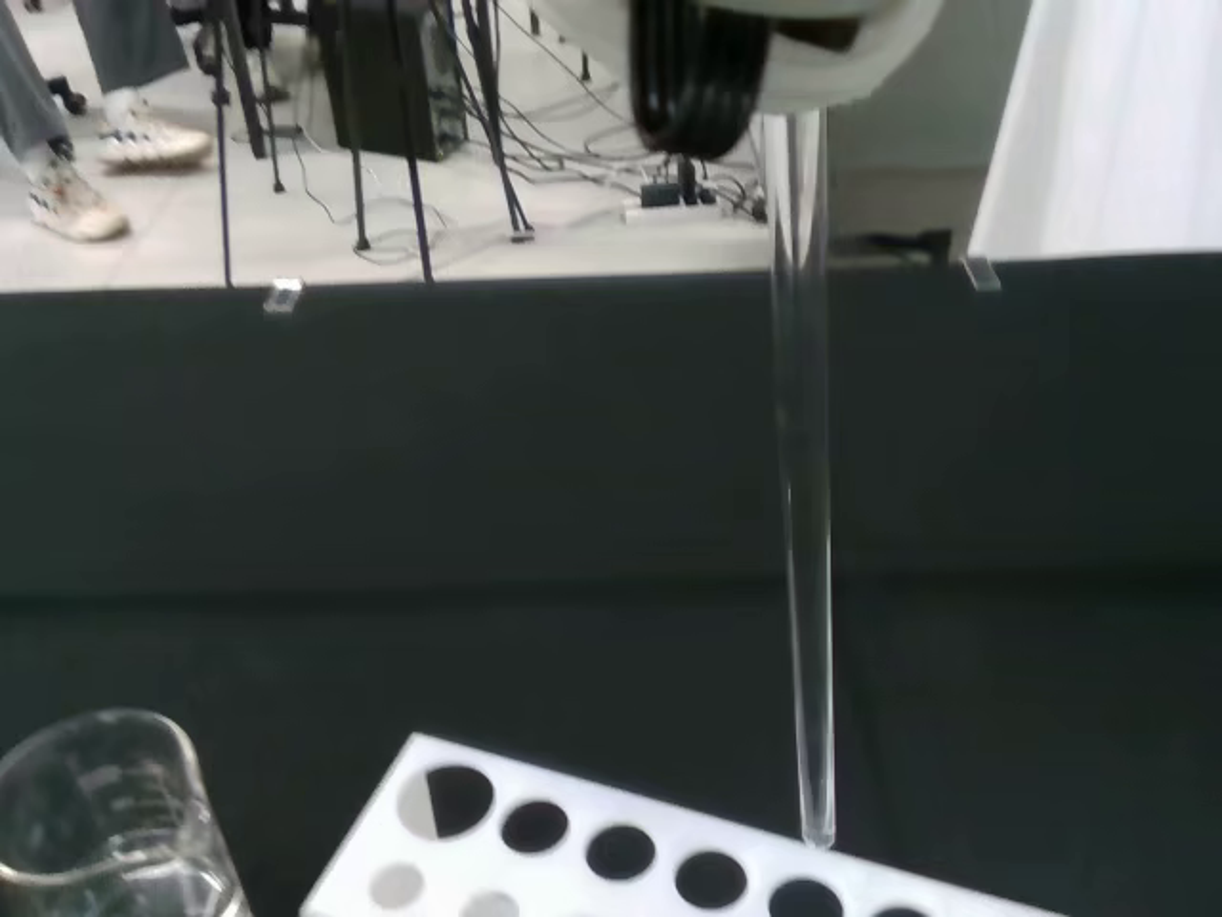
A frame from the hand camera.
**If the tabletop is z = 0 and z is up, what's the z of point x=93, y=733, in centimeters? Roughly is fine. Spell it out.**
Nine centimetres

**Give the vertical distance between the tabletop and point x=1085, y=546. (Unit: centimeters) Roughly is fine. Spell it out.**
Zero centimetres

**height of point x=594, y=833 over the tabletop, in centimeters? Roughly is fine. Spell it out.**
Nine centimetres

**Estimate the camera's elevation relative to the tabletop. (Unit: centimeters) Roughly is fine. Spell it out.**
Forty centimetres

